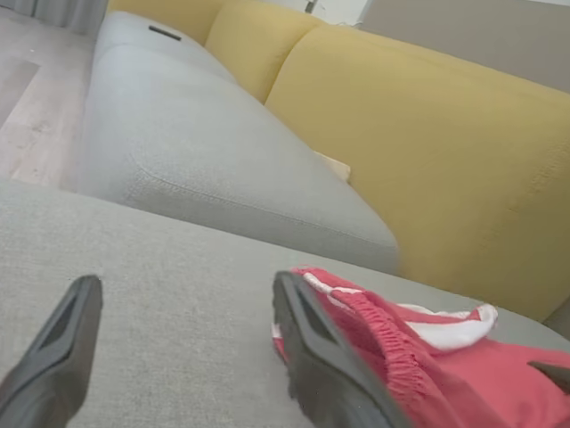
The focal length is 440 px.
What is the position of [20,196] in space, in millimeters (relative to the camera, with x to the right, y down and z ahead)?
(-222, -17, 334)

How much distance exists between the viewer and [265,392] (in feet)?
0.85

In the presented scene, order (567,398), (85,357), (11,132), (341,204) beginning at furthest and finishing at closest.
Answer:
(11,132) → (341,204) → (567,398) → (85,357)

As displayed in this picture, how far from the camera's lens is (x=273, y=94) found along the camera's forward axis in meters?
1.68

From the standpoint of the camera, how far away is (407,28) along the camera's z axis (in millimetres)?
1658

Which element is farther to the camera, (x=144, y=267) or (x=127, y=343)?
(x=144, y=267)

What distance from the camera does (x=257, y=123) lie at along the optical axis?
1082 millimetres

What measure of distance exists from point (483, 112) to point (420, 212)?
8.05 inches

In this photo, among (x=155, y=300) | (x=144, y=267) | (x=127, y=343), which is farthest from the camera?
(x=144, y=267)

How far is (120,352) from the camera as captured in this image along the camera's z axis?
0.23m

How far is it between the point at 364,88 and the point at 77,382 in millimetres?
1208

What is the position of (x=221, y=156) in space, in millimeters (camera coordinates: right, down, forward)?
(-106, -96, 730)

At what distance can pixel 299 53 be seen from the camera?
1.60 meters

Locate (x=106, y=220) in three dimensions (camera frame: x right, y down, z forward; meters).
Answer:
(-0.156, 0.005, 0.363)

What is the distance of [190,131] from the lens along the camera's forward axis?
2.513 ft

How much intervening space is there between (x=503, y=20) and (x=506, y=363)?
1206 millimetres

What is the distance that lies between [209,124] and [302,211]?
0.883ft

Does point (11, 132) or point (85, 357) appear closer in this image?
point (85, 357)

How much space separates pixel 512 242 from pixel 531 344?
0.25 meters

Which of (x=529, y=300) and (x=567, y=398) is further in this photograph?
(x=529, y=300)

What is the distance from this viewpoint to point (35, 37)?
2.46m

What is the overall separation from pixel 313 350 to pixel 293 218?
2.105ft

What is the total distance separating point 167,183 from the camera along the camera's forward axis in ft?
2.02
